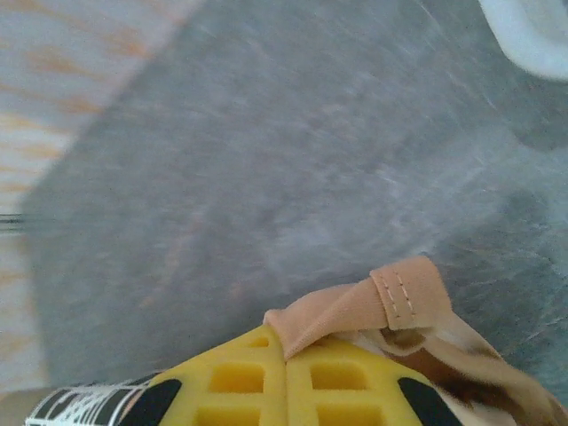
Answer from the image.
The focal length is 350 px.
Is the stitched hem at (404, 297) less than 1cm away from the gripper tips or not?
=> no
